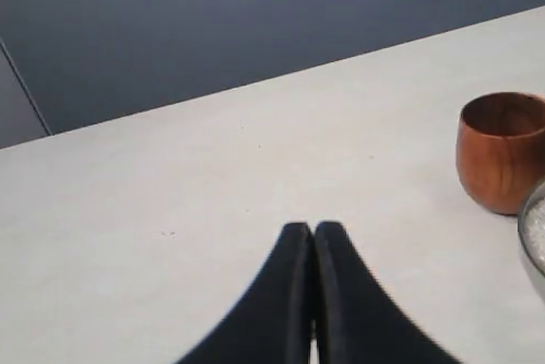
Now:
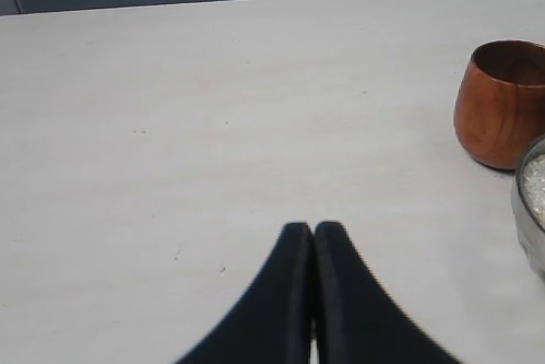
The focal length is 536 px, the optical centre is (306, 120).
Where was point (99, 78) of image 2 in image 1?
[127, 188]
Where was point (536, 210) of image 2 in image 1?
[542, 258]
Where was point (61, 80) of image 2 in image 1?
[93, 197]
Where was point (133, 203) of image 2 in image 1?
[173, 308]
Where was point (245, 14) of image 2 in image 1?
[251, 101]
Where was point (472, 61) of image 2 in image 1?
[461, 120]
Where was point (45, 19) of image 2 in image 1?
[71, 139]
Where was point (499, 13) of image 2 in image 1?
[489, 56]
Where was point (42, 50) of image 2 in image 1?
[72, 171]
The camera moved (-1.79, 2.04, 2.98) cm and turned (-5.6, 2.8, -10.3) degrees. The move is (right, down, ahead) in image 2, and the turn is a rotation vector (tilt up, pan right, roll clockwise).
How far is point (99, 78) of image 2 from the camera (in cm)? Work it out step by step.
Match in image 1: (127, 188)
Lens distortion: small
With the camera's turn undone = (127, 188) rotated by (5.6, -2.8, 10.3) degrees = (94, 100)
Parallax in y = 100 - 78 = 22 px
Pixels from centre = 100 - 120 = -20 px
Depth = (focal length * move down - pixels from centre * move ahead) / parallax = (536 * 2.04 - (-20) * 2.98) / 22 = (1093.44 - (-59.6)) / 22 = 1153.04 / 22 = 52.4 cm
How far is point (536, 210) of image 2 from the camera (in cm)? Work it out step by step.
Match in image 1: (542, 258)
Lens distortion: small
With the camera's turn undone = (542, 258) rotated by (5.6, -2.8, 10.3) degrees = (484, 237)
Parallax in x = 484 - 536 = -52 px
Pixels from centre = 484 - 306 = 178 px
Depth = (focal length * move right - pixels from centre * move ahead) / parallax = (536 * (-1.79) - 178 * 2.98) / (-52) = (-959.44 - 530.44) / (-52) = -1489.88 / (-52) = 28.7 cm
